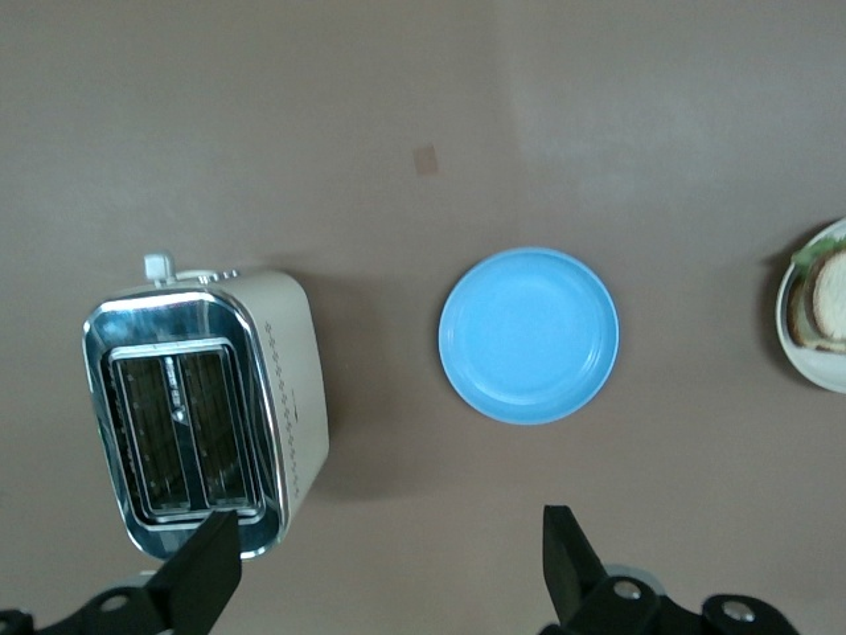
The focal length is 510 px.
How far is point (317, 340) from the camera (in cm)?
60.1
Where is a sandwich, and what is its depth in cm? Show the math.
Pixel: (817, 291)
Edge pixels: (816, 241), (816, 348)
Span in pixels = 348 - 241 = 107 px
Physical span ≈ 11.9 cm
Distance = focal length × physical span / span in pixels = 510 × 11.9 / 107 = 56.7 cm
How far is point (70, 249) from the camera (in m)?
0.593
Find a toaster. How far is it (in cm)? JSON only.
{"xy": [204, 360], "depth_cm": 44.1}
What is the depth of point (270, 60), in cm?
54.8
